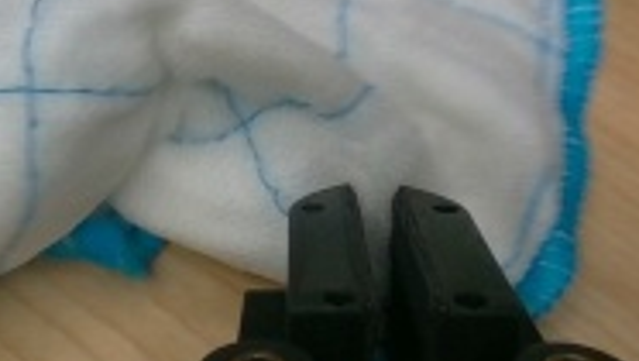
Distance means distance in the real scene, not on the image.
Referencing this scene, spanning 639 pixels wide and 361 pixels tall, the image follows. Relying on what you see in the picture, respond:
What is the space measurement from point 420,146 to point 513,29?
0.048 meters

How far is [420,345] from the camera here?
76 mm

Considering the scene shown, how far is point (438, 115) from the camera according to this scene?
0.374 ft

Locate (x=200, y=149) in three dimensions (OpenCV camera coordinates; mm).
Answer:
(-16, -4, 104)

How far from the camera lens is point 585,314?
11.6 centimetres

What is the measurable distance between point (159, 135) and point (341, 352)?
1.82 inches

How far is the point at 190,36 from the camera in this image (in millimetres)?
104

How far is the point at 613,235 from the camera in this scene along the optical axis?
0.123 metres

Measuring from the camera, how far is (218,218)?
99 millimetres

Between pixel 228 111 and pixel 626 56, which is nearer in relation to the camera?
pixel 228 111

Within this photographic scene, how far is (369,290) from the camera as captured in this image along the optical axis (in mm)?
78

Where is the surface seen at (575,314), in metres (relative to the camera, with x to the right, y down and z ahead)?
(0.040, 0.021, 0.116)

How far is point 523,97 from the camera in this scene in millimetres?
124

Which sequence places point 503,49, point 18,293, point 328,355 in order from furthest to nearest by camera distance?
point 503,49 → point 18,293 → point 328,355

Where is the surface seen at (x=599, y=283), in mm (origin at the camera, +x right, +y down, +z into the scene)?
(44, 16, 119)

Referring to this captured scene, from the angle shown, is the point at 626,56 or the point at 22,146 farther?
the point at 626,56

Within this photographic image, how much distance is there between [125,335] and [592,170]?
82mm

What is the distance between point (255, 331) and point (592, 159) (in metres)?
0.075

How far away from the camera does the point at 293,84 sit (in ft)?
0.348

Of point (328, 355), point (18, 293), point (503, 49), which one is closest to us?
point (328, 355)

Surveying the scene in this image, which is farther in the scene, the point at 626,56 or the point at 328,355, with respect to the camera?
the point at 626,56

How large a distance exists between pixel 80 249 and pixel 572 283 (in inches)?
3.07

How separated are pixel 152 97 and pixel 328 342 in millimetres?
46
